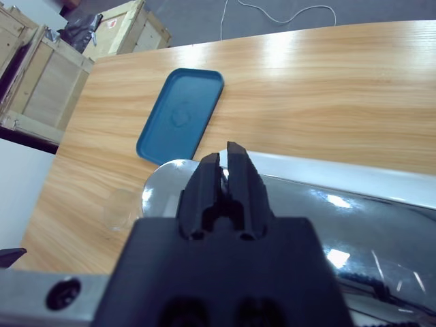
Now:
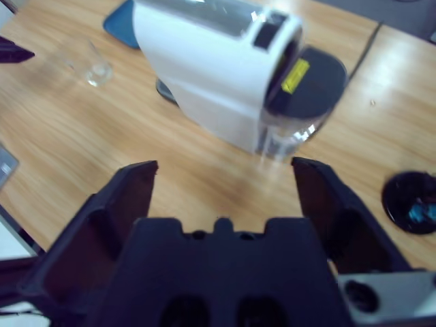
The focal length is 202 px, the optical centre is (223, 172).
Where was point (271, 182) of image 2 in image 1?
out of view
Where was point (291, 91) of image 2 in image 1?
out of view
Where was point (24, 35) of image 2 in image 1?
[66, 178]
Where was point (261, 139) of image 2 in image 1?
out of view
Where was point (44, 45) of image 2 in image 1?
[88, 188]
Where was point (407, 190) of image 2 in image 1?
out of view
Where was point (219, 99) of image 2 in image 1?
out of view
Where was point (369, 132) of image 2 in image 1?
out of view
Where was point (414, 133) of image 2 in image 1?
out of view
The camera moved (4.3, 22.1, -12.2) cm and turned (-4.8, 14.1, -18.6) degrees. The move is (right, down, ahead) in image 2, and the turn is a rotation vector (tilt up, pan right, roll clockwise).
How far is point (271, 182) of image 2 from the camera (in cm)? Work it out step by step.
Same point in image 1: out of view, so can't triangulate
Estimated depth ~ 37.7 cm
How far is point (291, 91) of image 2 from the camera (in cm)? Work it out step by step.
Same point in image 1: out of view, so can't triangulate
Estimated depth ~ 23.6 cm
